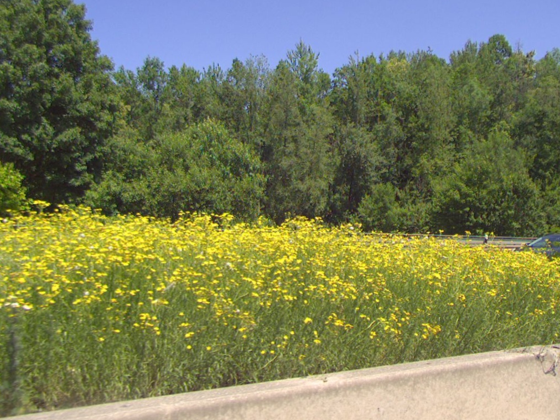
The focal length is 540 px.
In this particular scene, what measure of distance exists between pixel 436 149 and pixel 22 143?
157ft

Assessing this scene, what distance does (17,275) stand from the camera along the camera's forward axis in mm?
2318

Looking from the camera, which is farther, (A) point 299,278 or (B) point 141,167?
(B) point 141,167

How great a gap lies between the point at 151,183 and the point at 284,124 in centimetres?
3055

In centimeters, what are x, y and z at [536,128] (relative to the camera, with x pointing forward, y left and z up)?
(6138, -2838, 869)

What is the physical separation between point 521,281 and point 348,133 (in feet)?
153

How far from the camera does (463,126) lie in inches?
2293

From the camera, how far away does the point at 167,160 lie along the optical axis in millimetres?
25951

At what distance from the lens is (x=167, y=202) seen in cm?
2341

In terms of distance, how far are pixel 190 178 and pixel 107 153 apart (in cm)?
744

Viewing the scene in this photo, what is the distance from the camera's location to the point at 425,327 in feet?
10.0

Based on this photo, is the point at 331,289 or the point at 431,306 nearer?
the point at 331,289

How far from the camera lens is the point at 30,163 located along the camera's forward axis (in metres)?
11.6

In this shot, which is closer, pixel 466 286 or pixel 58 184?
pixel 466 286

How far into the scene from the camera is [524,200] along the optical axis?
141 ft

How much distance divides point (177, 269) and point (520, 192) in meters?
43.7

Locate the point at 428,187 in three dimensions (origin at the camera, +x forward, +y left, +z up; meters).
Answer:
(53.18, -14.37, 2.10)

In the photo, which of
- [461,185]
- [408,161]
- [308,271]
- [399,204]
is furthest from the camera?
[408,161]

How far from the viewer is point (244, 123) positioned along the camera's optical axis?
66446 millimetres

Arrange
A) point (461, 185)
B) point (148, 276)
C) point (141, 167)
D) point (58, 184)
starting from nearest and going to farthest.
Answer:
1. point (148, 276)
2. point (58, 184)
3. point (141, 167)
4. point (461, 185)

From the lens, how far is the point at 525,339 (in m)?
3.25

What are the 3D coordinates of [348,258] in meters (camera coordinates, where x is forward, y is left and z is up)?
(3.29, -0.41, -0.28)

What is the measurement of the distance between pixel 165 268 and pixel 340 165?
48.4 metres
